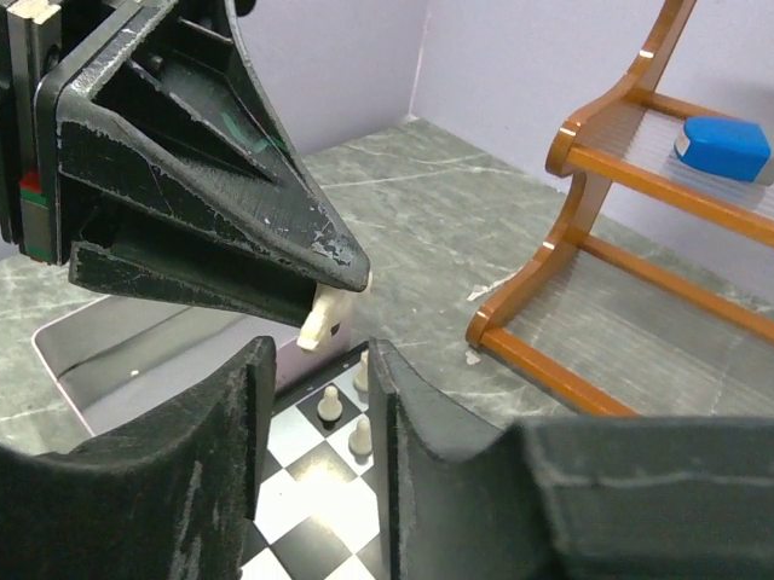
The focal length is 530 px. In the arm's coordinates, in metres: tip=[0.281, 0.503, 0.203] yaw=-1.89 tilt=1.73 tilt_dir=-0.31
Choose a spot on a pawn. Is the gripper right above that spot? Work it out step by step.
Pawn: at (328, 410)
Spot straight below the gripper: (319, 353)
Gap right in the picture: about 0.006 m
Gap up in the picture: about 0.103 m (as if seen from straight overhead; perspective puts the point's pixel below the landing spot)
Picture right, in the arm's axes = (cos(yaw), sin(yaw)) = (cos(-1.89), sin(-1.89)) = (-0.314, -0.949)
Picture up, in the arm's axes = (-sin(yaw), cos(yaw)) = (0.949, -0.314)
Move = gap right * picture right + gap up * picture up = 0.006 * (-0.314, -0.949) + 0.103 * (0.949, -0.314) = (0.096, -0.038) m
Target = tip + move = (0.281, 0.503) + (0.096, -0.038) = (0.377, 0.465) m
Distance to move = sqrt(0.096^2 + (-0.038)^2) = 0.103 m
Lined up (within 0.02 m)? 0.103 >= 0.02, so no
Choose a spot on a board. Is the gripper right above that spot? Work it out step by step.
Board: at (313, 534)
Spot straight below the gripper: (319, 353)
Gap right in the picture: about 0.000 m
Gap up in the picture: about 0.028 m (as if seen from straight overhead; perspective puts the point's pixel below the landing spot)
Picture right, in the arm's axes = (cos(yaw), sin(yaw)) = (cos(-1.89), sin(-1.89)) = (-0.314, -0.949)
Picture up, in the arm's axes = (-sin(yaw), cos(yaw)) = (0.949, -0.314)
Move = gap right * picture right + gap up * picture up = 0.000 * (-0.314, -0.949) + 0.028 * (0.949, -0.314) = (0.027, -0.009) m
Target = tip + move = (0.281, 0.503) + (0.027, -0.009) = (0.308, 0.494) m
Distance to move = sqrt(0.027^2 + (-0.009)^2) = 0.028 m
Lined up (within 0.02 m)? 0.028 >= 0.02, so no
